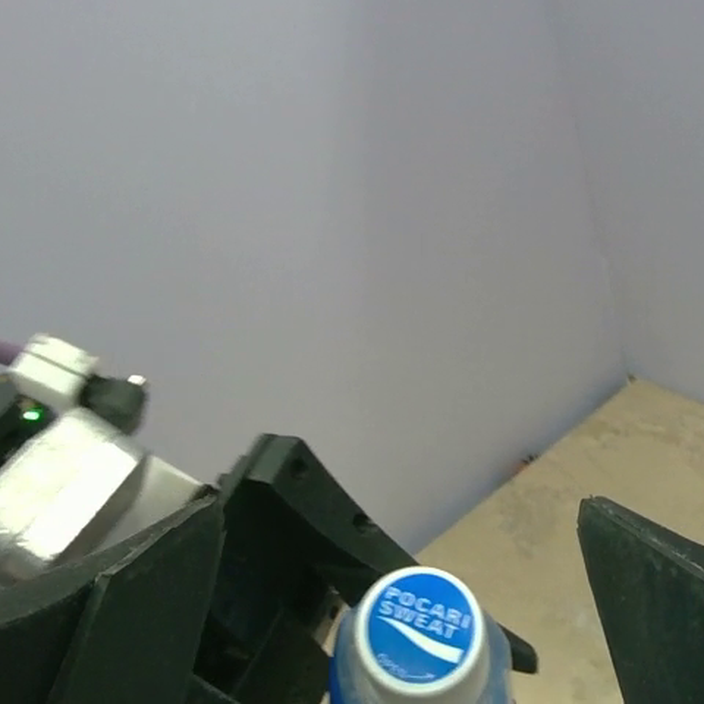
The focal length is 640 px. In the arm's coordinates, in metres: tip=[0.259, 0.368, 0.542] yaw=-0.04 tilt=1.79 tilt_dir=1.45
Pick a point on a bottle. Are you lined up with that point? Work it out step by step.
Bottle: pixel (423, 651)
Spot straight below the gripper: (476, 671)
Offset right in the image ≈ -0.014 m
Offset up in the image ≈ 0.006 m
Image right, in the arm's axes = (cos(yaw), sin(yaw)) = (cos(-0.04), sin(-0.04)) = (0.999, -0.040)
Image up, in the arm's axes = (-sin(yaw), cos(yaw)) = (0.040, 0.999)
Move = offset right × image right + offset up × image up = -0.014 × (0.999, -0.040) + 0.006 × (0.040, 0.999) = (-0.014, 0.007) m
Goal = tip + move = (0.259, 0.368) + (-0.014, 0.007) = (0.245, 0.375) m
Length of the move = √((-0.014)² + 0.007²) = 0.016 m
Lined up (within 0.02 m)? 0.016 < 0.02, so yes
